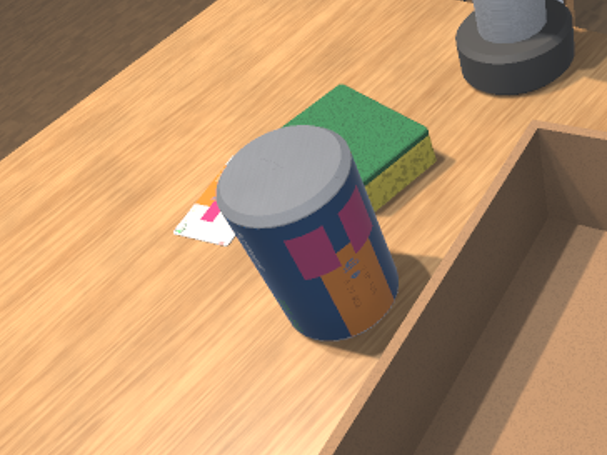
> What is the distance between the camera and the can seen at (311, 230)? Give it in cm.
35
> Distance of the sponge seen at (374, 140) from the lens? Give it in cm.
48
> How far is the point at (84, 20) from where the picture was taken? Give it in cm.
263
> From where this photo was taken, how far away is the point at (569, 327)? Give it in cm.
36
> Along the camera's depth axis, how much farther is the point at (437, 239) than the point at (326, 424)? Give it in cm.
6
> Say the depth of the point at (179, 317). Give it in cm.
48
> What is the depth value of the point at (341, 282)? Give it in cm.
38
